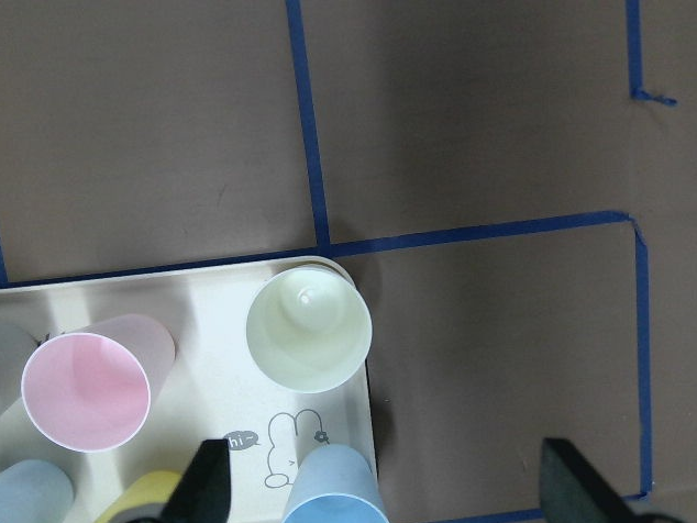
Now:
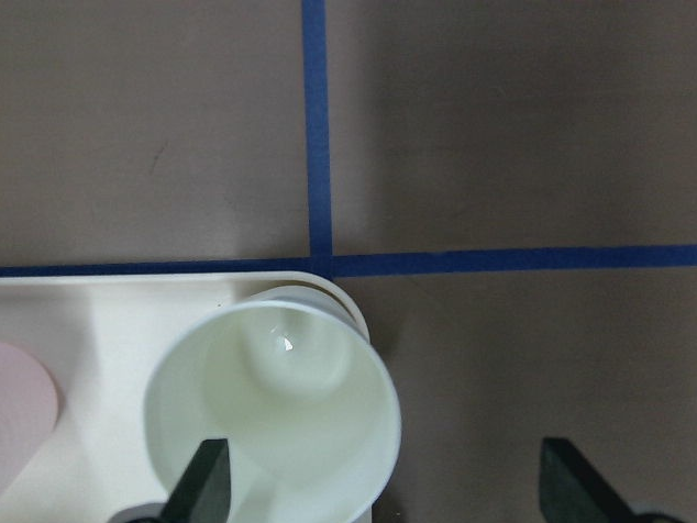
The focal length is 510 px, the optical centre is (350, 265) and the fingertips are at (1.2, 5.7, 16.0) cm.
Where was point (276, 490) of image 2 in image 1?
[311, 372]
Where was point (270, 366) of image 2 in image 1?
[300, 314]
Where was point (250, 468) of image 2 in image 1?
[298, 365]
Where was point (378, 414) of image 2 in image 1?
[361, 332]
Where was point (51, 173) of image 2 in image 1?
[157, 209]
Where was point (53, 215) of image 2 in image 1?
[161, 235]
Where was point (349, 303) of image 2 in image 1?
[343, 272]
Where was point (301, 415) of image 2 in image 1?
[321, 340]
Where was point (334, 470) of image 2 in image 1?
[342, 361]
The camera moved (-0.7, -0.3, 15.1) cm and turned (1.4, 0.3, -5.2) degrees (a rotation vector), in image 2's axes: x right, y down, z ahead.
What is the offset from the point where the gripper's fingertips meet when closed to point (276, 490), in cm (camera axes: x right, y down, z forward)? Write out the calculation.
In image 1: (311, 372)
Lens distortion: small
With the camera's turn undone = (311, 372) rotated by (-1.4, -0.3, 5.2) degrees = (298, 381)
Shift in y = 381 − 490 = -109 px
Pixels from centre = 381 − 265 = 116 px
Depth = (focal length × move down − pixels from centre × move ahead) ÷ shift = (510 × (-0.3) − 116 × 15.1) ÷ (-109) = (-153 − 1751.6) ÷ (-109) = -1904.6 ÷ (-109) = 17.5 cm
Right of the camera = (x − centre x) × depth ÷ focal length = (276 − 350) × 17.5 ÷ 510 = -2.5 cm
Down from the camera = (y − centre y) × depth ÷ focal length = (490 − 265) × 17.5 ÷ 510 = 7.7 cm
From the fingertips = (right, down, depth) − fingertips = (-2.5, 7.7, 17.5) − (1.2, 5.7, 16.0) = (-3.7, 2.0, 1.5) cm
Is that point where the fingertips would close? no
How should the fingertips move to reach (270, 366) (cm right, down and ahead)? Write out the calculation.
In image 1: (300, 314)
Lens distortion: small
With the camera's turn undone = (300, 314) rotated by (-1.4, -0.3, 5.2) degrees = (292, 322)
Shift in y = 322 − 366 = -44 px
Pixels from centre = 322 − 265 = 57 px
Depth = (focal length × move down − pixels from centre × move ahead) ÷ shift = (510 × (-0.3) − 57 × 15.1) ÷ (-44) = (-153 − 860.7) ÷ (-44) = -1013.7 ÷ (-44) = 23.0 cm
Right of the camera = (x − centre x) × depth ÷ focal length = (270 − 350) × 23.0 ÷ 510 = -3.6 cm
Down from the camera = (y − centre y) × depth ÷ focal length = (366 − 265) × 23.0 ÷ 510 = 4.6 cm
From the fingertips = (right, down, depth) − fingertips = (-3.6, 4.6, 23.0) − (1.2, 5.7, 16.0) = (-4.8, -1.1, 7.0) cm
Is that point where the fingertips would close? no
